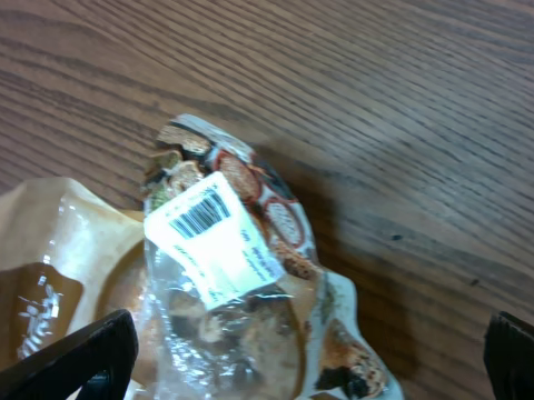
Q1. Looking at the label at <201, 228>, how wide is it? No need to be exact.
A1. 3 centimetres.

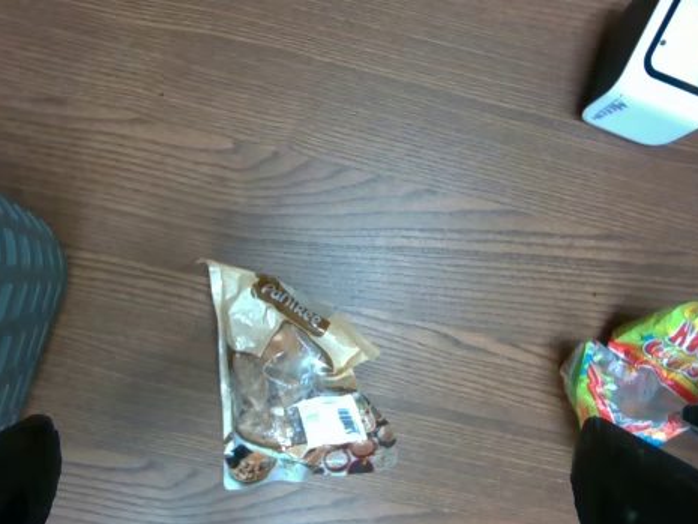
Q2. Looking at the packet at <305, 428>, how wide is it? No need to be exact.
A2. 12 centimetres.

